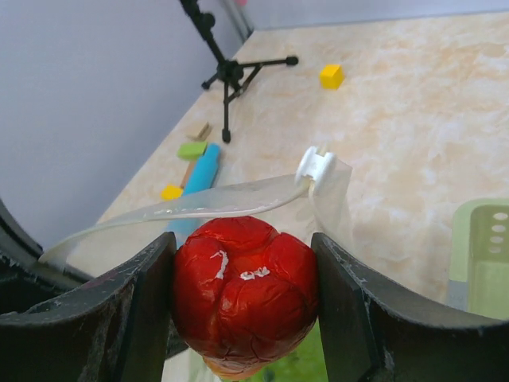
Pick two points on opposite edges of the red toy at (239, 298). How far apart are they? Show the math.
True size ≈ 4.9 cm
Edges: (173, 298), (318, 298)
Apparent size = 318 - 173 = 145 px
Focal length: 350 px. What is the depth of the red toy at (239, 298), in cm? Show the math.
Depth = focal length · true size / apparent size = 350 · 4.9 / 145 = 11.8 cm
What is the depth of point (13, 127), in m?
0.506
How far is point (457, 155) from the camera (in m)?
0.365
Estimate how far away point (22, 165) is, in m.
0.526
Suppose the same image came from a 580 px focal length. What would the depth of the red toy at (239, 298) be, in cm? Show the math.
Depth = focal length · true size / apparent size = 580 · 4.9 / 145 = 19.6 cm
